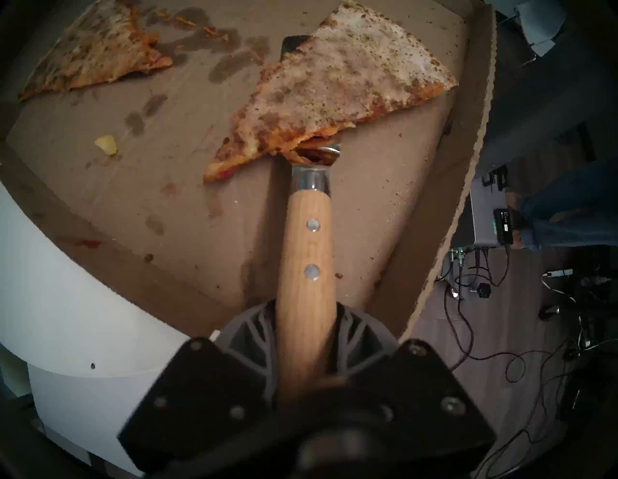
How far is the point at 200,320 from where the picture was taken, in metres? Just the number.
0.121

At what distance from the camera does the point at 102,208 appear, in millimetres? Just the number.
147

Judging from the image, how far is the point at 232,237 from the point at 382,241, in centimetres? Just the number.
10.3

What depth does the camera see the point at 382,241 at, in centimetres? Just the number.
16.4

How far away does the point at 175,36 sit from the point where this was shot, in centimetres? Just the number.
17.4

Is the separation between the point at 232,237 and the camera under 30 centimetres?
yes

